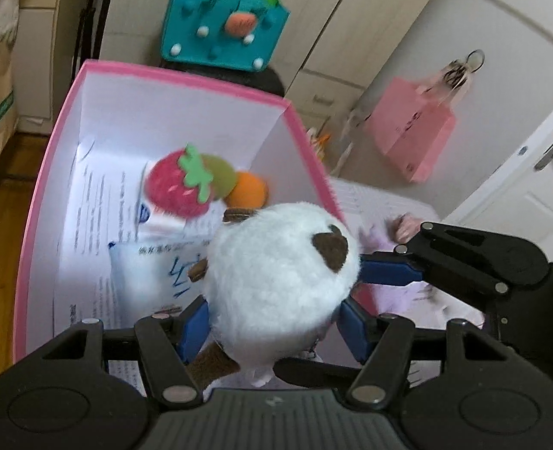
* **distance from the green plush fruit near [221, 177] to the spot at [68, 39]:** 104.2 cm
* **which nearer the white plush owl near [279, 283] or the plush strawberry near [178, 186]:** the white plush owl
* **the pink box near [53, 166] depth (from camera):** 16.5 cm
